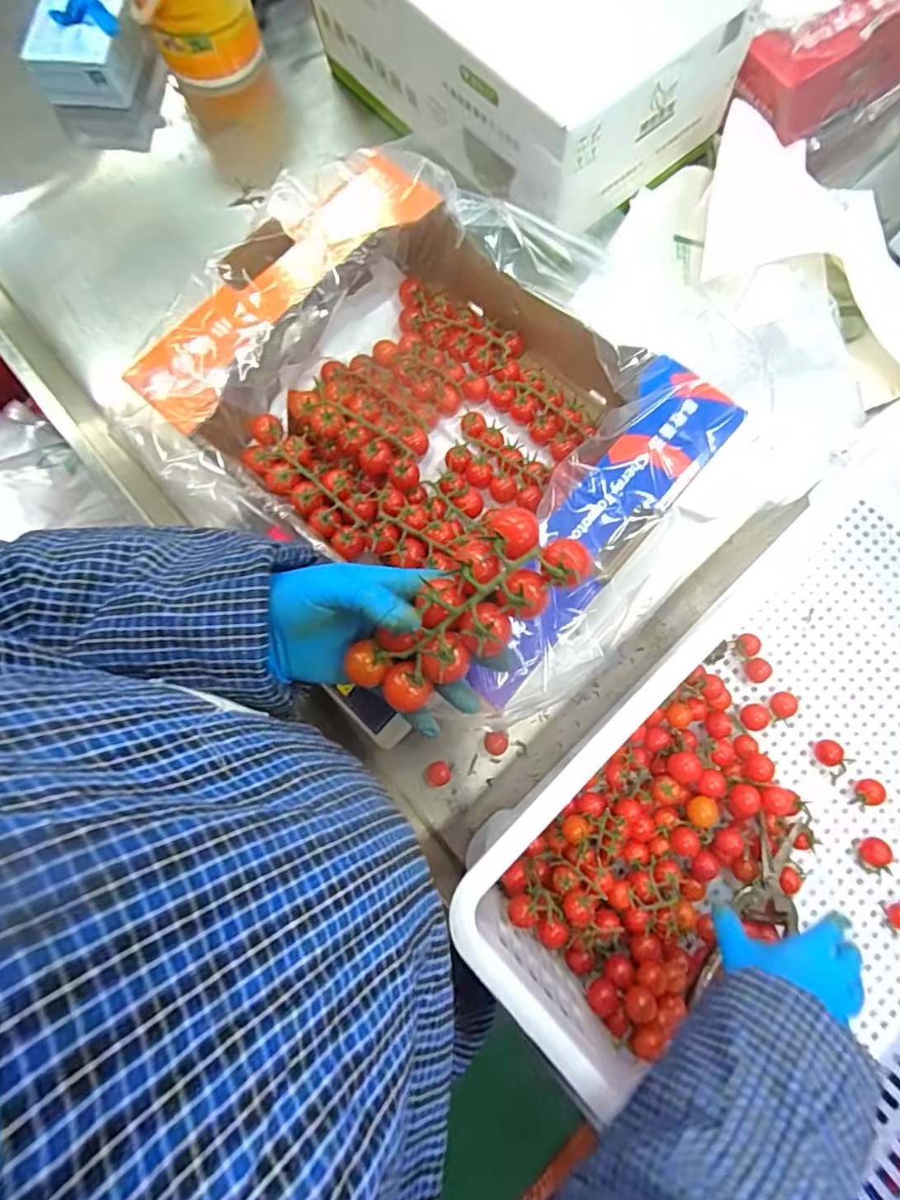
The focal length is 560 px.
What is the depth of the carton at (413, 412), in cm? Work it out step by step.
Endpoints: (221, 263), (601, 588)
True size ≈ 41.7 cm
Size in pixels = sqrt((601 - 221)^2 + (588 - 263)^2) = 500 px
Depth = focal length * true size / size in pixels = 560 * 41.7 / 500 = 46.7 cm
